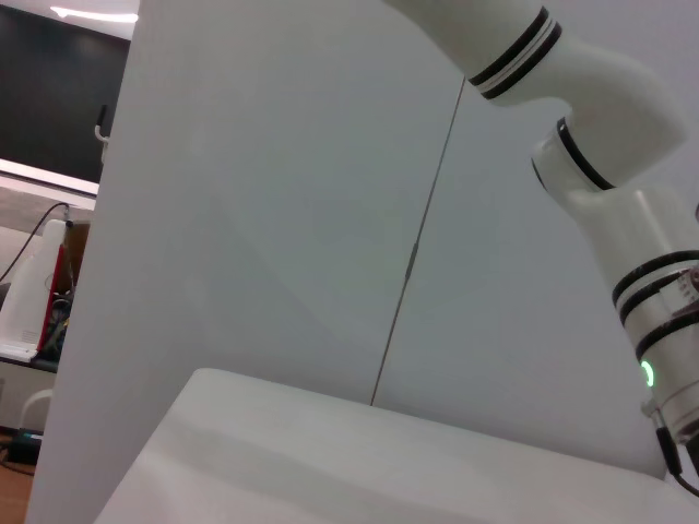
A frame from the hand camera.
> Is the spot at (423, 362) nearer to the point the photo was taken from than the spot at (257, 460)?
Nope.
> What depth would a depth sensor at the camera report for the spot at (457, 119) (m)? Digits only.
0.737
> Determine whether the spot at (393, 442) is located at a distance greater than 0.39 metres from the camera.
Yep.
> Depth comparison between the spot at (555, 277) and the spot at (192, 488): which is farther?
spot at (555, 277)
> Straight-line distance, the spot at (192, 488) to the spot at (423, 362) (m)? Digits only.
0.349
